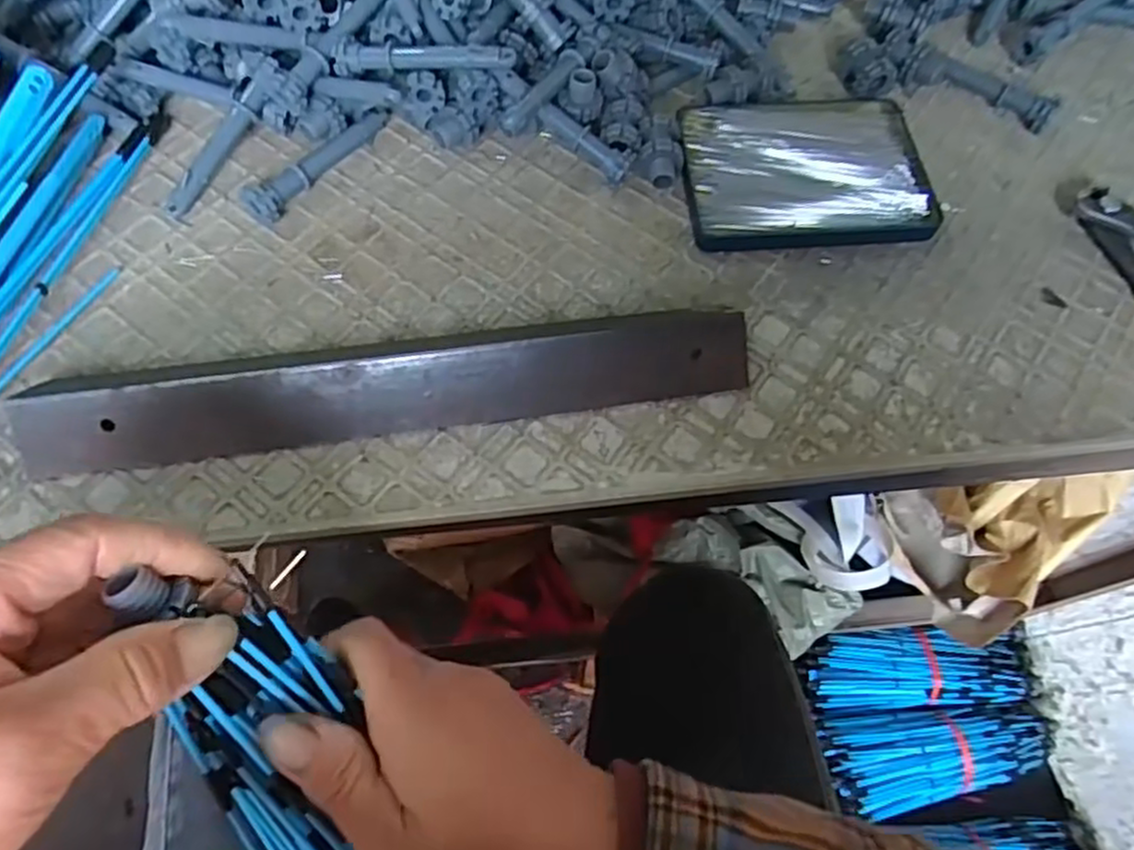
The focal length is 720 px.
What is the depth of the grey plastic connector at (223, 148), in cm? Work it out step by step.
Opposite edges: (277, 65), (172, 217)
Physical size ≈ 9.7 cm
Size in the image = sqrt((277 - 172)^2 + (217 - 65)^2) = 185 px
Distance from the camera = focal length * physical size / size in the image = 720 * 9.7 / 185 = 37.8 cm
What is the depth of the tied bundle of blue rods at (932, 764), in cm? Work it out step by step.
Opposite edges: (828, 771), (1048, 750)
Physical size ≈ 27.9 cm
Size in the image = sqrt((1048 - 828)^2 + (771 - 750)^2) = 221 px
Distance from the camera = focal length * physical size / size in the image = 720 * 27.9 / 221 = 90.9 cm
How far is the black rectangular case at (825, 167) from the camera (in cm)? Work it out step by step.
Opposite edges: (684, 182), (925, 170)
Physical size ≈ 13.2 cm
Size in the image = sqrt((925 - 684)^2 + (182 - 170)^2) = 241 px
Distance from the camera = focal length * physical size / size in the image = 720 * 13.2 / 241 = 39.4 cm
